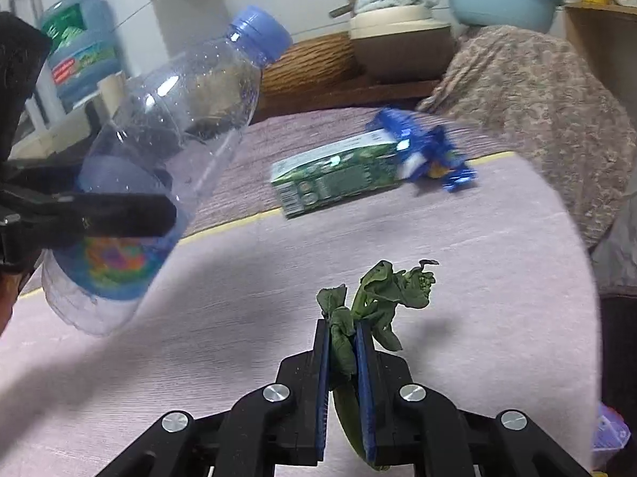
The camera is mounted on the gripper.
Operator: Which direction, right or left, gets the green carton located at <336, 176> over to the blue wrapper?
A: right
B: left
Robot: A
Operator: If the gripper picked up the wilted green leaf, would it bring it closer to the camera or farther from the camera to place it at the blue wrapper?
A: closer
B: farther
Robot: B
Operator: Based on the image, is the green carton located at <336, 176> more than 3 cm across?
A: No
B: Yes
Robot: B
